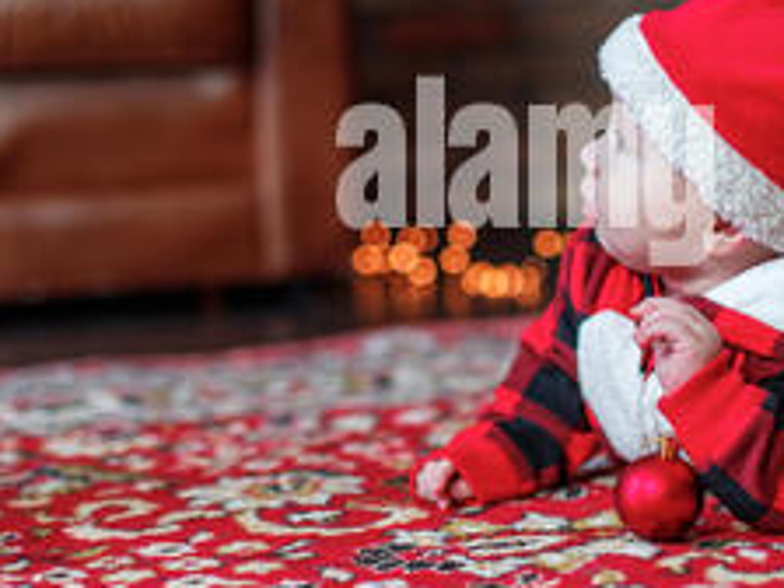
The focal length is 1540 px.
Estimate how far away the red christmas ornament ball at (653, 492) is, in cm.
94.5
